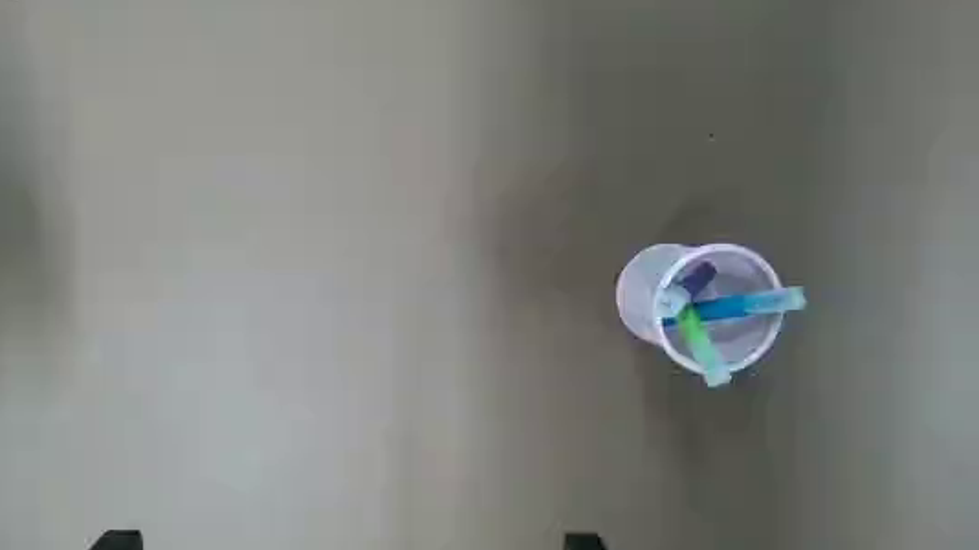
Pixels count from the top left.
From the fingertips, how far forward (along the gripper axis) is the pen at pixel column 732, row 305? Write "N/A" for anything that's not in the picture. 13.8 inches forward.
